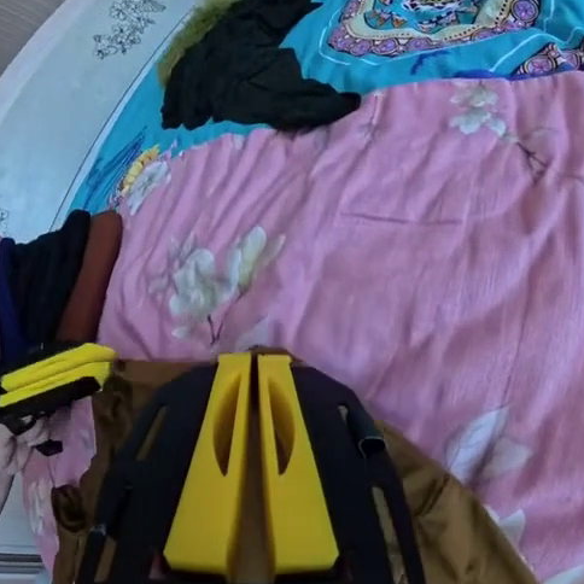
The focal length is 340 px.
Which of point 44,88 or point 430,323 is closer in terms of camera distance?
point 430,323

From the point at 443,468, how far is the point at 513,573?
80 millimetres

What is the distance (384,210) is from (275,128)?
26.6cm

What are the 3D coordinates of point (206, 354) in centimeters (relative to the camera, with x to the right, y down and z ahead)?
(-9.5, 6.8, 36.5)

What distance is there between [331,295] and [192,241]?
0.260 m

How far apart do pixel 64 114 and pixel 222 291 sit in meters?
1.345

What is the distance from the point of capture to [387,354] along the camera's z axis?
0.241m

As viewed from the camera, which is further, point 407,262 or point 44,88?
point 44,88

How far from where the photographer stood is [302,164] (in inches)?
15.17

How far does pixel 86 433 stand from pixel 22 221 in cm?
108.0

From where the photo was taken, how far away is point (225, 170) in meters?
0.499

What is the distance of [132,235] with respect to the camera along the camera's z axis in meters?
0.627

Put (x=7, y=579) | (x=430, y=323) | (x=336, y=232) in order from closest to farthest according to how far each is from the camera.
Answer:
1. (x=430, y=323)
2. (x=336, y=232)
3. (x=7, y=579)

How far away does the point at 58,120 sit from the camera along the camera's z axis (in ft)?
3.615

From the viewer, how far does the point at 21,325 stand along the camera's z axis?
0.503m

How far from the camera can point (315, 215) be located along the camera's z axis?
0.332 metres

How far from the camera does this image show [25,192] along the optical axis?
1.065 metres

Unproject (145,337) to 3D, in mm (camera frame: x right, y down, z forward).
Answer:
(-213, 62, 457)

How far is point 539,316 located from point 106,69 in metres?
1.702

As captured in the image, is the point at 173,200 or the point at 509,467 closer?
the point at 509,467

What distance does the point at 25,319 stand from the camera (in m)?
0.515

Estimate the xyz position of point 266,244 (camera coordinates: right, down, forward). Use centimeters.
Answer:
(-2.7, -5.2, 36.4)

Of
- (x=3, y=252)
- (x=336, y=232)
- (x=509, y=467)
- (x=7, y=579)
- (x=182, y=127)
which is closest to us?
(x=509, y=467)
